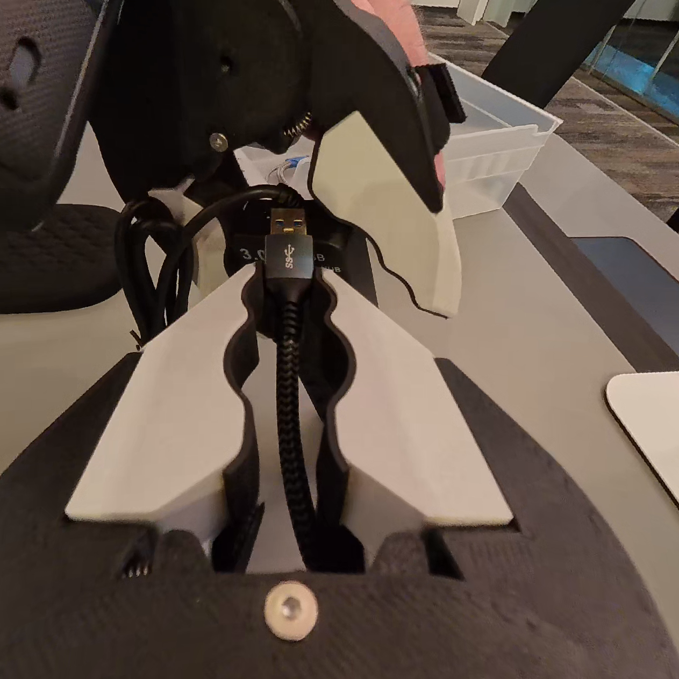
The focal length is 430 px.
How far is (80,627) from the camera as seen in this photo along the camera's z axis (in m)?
0.05

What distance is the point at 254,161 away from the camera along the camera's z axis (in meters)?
0.45

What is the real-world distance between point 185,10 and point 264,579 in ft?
0.40

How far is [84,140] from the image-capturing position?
1.559ft

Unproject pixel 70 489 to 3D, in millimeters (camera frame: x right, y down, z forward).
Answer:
(-42, 23, 63)

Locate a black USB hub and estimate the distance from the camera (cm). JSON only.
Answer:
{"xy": [337, 256], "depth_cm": 15.4}

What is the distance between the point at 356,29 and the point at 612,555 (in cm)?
11.3

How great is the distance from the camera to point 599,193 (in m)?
0.57

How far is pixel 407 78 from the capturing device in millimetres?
109

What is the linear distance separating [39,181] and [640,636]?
0.10m

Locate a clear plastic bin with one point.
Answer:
(499, 155)

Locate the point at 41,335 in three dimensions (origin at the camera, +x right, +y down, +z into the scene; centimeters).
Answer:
(-22.3, -0.4, 29.4)

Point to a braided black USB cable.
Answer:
(292, 401)

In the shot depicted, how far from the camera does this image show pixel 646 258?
1.581ft

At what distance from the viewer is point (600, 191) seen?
1.878ft

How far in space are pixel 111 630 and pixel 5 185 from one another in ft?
0.18

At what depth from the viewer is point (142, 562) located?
60mm
